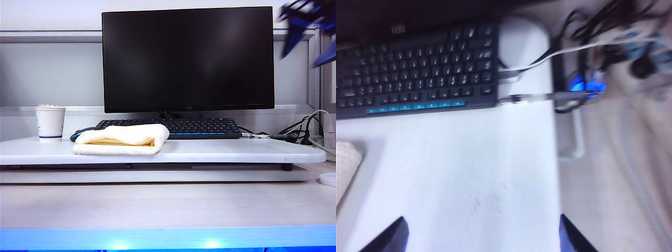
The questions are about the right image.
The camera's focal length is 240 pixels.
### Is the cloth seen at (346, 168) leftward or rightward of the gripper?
Hmm, left.

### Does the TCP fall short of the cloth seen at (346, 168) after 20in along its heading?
No.

